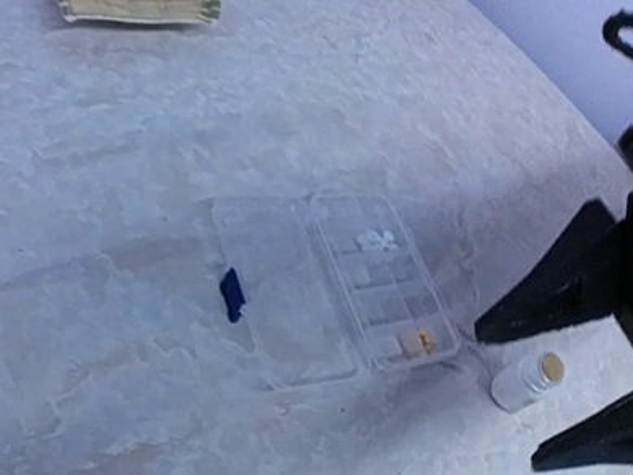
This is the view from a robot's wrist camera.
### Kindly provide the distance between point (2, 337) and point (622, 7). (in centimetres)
approximately 80.1 centimetres

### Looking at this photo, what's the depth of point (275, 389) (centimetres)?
approximately 30.4 centimetres

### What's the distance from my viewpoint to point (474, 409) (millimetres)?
approximately 346 millimetres

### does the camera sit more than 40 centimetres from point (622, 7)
yes

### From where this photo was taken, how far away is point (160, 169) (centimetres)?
approximately 36.5 centimetres

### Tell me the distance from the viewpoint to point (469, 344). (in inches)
approximately 14.8 inches

